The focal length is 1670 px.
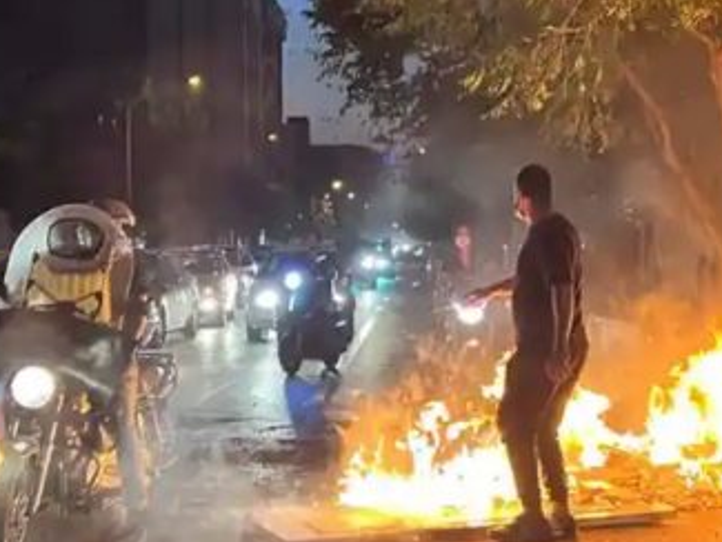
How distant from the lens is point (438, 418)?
1070 centimetres

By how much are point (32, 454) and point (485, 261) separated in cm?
2982

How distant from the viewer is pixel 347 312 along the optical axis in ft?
68.0

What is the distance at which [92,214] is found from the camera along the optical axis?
9011 mm

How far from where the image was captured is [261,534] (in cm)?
905

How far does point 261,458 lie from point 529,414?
172 inches

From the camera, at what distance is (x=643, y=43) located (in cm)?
1699

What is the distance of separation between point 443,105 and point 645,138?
278 inches

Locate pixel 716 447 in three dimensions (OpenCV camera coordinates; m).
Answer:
(2.26, 1.13, 10.72)

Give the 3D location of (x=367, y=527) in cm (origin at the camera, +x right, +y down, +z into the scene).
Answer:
(3, 139, 903)

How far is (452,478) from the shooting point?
33.2 feet

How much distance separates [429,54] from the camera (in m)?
19.5

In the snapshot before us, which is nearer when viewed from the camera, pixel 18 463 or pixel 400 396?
pixel 18 463

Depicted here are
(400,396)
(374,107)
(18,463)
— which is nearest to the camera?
(18,463)

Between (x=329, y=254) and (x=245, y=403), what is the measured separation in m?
4.56

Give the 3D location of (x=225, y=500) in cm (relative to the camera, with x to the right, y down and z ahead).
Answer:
(-83, 141, 1027)

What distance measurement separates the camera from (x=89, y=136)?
70.1 metres

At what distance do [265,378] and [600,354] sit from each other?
27.0ft

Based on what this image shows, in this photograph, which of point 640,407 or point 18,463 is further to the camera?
point 640,407

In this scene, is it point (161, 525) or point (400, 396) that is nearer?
point (161, 525)

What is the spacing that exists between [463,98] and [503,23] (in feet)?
23.6

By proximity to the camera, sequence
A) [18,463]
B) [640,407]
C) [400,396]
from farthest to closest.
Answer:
[400,396]
[640,407]
[18,463]

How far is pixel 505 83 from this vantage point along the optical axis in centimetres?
1557
